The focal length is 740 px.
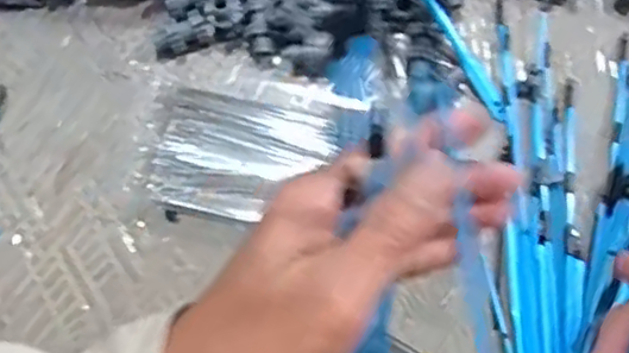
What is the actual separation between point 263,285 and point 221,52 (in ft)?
1.068

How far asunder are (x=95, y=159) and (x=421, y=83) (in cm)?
22.6

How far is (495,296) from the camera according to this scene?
469 mm

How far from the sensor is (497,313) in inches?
18.31

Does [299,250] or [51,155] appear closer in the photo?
[299,250]

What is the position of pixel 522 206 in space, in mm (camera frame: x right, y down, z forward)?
(138, 20, 483)

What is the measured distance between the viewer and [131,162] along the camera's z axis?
511 millimetres

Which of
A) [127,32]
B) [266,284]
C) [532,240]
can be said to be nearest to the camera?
[266,284]

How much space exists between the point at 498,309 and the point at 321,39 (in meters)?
0.218

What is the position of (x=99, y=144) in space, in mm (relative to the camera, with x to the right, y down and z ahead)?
(-144, -22, 517)

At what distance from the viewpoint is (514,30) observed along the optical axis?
516mm

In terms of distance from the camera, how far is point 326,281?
0.228m

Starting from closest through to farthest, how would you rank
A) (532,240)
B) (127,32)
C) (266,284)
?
1. (266,284)
2. (532,240)
3. (127,32)

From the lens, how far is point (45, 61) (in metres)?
0.533

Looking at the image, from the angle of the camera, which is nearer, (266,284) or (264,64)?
(266,284)

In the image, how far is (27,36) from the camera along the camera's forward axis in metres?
0.538

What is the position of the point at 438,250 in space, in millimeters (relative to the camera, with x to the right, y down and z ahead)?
(48, 29, 287)

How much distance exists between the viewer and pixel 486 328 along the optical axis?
1.527ft

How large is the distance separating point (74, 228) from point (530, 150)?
307mm

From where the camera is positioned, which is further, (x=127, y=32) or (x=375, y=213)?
(x=127, y=32)

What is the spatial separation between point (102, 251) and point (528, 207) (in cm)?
28.2

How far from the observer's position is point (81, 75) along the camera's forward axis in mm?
530
